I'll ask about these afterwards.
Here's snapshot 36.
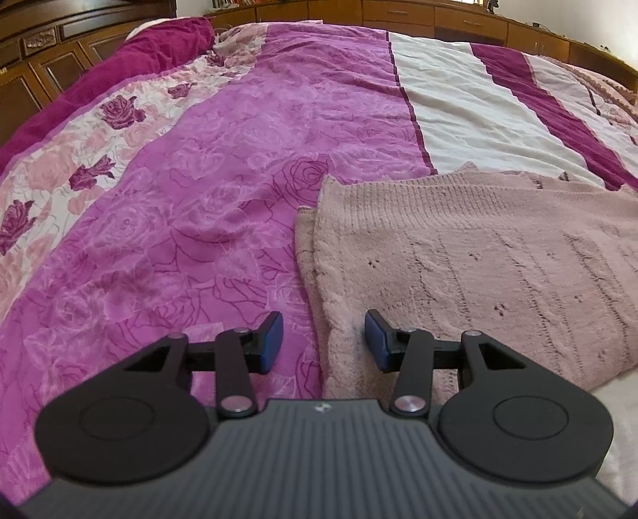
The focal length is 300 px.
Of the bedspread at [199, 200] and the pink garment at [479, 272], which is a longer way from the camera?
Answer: The bedspread is the more distant one.
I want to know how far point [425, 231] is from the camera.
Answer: 0.223 m from the camera.
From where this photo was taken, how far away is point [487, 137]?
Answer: 0.374 m from the camera.
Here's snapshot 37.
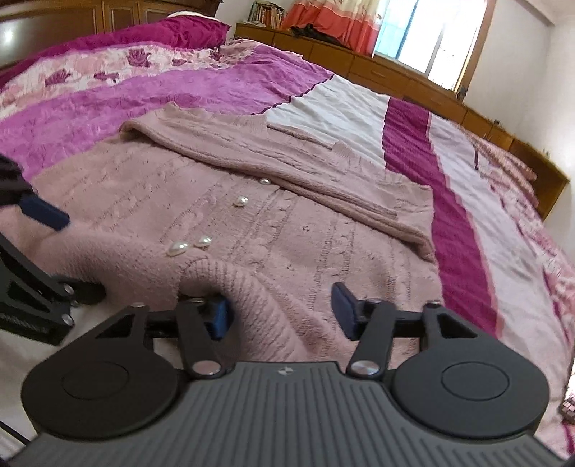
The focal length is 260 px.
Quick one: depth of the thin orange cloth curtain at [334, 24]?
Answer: It's about 2.032 m away.
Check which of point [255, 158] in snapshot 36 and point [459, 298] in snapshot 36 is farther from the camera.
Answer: Point [255, 158] in snapshot 36, it's more distant.
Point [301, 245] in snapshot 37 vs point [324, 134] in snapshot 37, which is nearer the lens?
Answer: point [301, 245] in snapshot 37
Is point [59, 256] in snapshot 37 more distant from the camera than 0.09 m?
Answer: yes
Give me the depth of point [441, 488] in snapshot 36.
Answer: I'd estimate 0.035 m.
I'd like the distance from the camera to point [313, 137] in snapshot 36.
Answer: The camera is 0.373 m from point [313, 137] in snapshot 36.
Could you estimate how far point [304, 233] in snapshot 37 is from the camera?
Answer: Close to 0.255 m.
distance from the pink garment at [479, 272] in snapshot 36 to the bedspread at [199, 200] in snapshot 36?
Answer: I get 0.259 m.
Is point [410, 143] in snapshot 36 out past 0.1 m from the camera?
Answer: yes
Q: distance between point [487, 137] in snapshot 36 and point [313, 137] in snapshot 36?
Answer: I get 0.258 m.
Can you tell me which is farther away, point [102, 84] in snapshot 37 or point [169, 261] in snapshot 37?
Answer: I'd go with point [102, 84] in snapshot 37.
